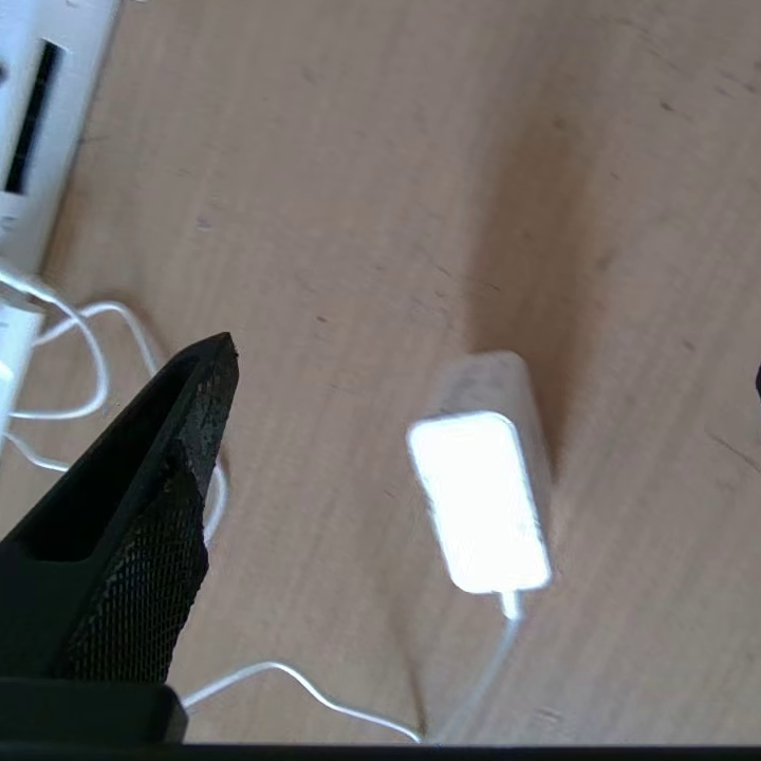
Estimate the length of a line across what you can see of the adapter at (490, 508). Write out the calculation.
Actual span ~ 7.4 cm
Endpoints: (457, 361), (509, 592)
Apparent span = sqrt((509 - 457)**2 + (592 - 361)**2) = 237 px
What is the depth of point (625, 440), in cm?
22.8
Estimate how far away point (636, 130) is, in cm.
22.3
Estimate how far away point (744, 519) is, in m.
0.219
